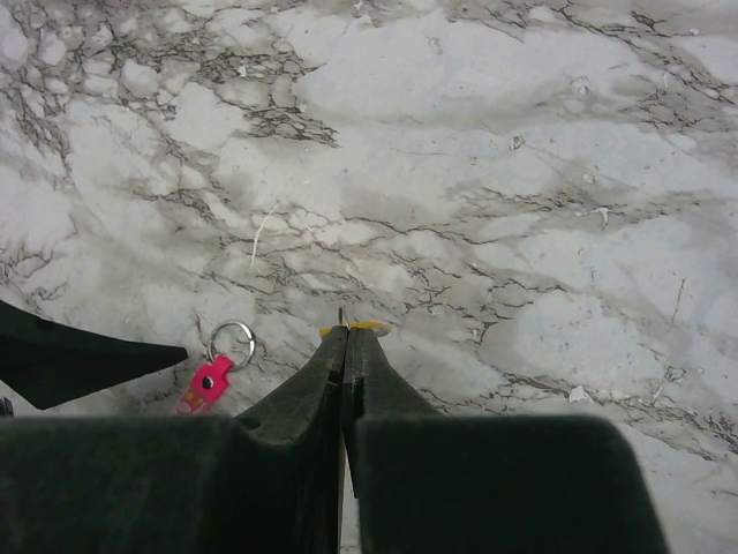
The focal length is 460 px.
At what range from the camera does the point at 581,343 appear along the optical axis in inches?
8.60

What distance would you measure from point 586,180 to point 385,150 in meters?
0.11

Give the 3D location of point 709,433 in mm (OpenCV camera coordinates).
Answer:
(150, 68, 199)

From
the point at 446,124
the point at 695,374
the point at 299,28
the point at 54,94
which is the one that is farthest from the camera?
the point at 54,94

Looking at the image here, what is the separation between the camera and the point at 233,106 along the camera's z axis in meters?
0.30

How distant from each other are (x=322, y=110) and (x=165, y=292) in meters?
0.15

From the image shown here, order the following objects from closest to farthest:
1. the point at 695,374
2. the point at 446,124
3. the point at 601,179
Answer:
the point at 695,374
the point at 601,179
the point at 446,124

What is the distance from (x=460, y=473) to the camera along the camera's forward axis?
32mm

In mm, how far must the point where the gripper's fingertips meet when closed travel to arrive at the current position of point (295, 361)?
113

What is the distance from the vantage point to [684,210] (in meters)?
0.22

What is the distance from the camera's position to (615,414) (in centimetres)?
20.9

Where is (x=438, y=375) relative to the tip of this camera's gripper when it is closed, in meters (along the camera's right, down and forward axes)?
(0.041, 0.031, 0.083)

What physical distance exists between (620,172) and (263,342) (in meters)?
0.21

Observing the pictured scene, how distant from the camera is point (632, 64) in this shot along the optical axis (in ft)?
0.78

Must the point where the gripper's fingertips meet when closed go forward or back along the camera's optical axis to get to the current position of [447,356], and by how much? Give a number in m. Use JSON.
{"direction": "forward", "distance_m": 0.084}

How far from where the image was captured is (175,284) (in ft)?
0.93

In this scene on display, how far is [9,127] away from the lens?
345 mm

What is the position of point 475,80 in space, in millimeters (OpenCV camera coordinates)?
(59, -113, 257)

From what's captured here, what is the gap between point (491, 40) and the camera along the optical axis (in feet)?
0.85

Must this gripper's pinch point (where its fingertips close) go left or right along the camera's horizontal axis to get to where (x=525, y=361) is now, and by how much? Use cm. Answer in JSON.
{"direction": "right", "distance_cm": 8.3}

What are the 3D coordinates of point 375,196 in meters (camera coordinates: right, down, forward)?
(0.002, -0.047, 0.259)

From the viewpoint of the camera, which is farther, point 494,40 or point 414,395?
point 494,40

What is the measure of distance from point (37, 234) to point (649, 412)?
15.46 inches

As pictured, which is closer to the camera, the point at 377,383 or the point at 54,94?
the point at 377,383

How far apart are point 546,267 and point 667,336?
0.06m

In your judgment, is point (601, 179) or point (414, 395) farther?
point (601, 179)

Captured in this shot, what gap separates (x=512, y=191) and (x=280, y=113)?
0.495ft
